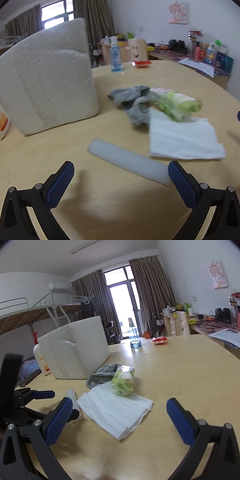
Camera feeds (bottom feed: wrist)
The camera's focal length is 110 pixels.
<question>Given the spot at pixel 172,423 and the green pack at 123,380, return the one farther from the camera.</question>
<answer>green pack at 123,380</answer>
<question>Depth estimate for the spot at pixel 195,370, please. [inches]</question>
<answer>8.7</answer>
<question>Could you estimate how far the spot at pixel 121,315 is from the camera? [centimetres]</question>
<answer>376.1</answer>
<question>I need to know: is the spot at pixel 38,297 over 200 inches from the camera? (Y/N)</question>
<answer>N.</answer>
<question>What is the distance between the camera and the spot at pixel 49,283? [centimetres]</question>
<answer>242.2</answer>
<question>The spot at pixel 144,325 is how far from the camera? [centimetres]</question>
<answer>353.2</answer>
